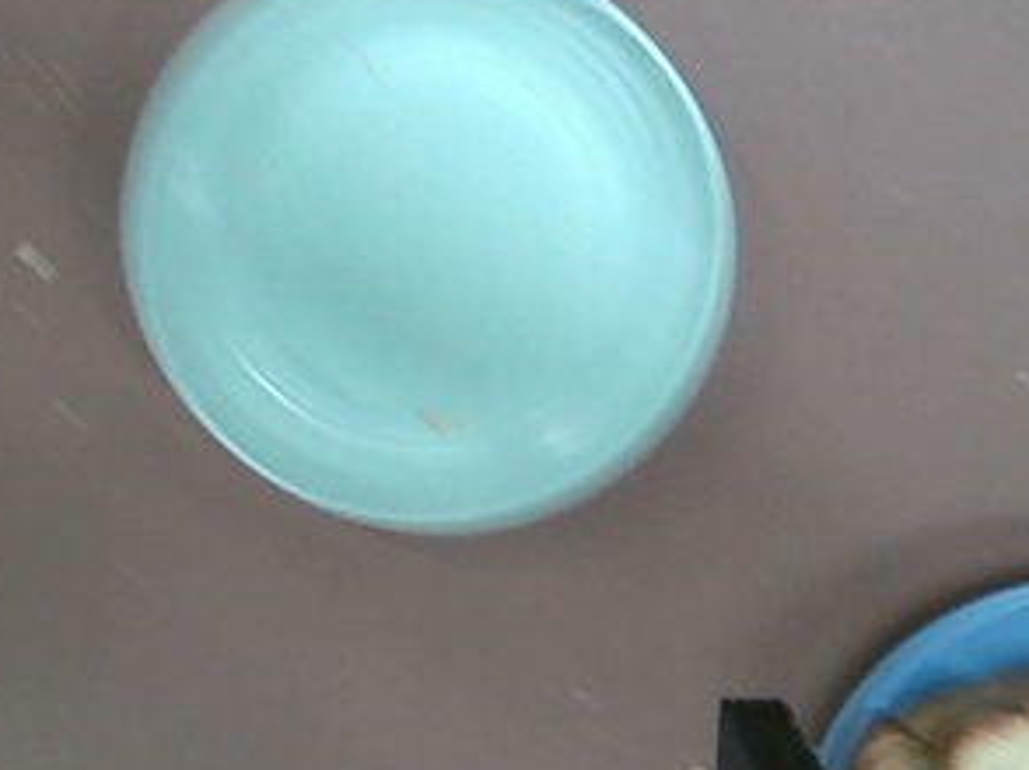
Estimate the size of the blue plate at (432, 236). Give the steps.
True size ≈ 21.2 cm
Edge pixels: (211, 15), (647, 451)
Size in the image = √((647 − 211)² + (451 − 15)²) = 617 px
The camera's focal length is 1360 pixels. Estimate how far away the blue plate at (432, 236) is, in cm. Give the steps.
Depth = focal length × true size ÷ size in the image = 1360 × 21.2 ÷ 617 = 46.7 cm
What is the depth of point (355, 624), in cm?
50.7
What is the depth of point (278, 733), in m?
0.518
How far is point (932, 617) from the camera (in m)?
0.492
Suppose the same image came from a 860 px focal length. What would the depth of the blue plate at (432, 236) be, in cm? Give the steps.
Depth = focal length × true size ÷ size in the image = 860 × 21.2 ÷ 617 = 29.5 cm
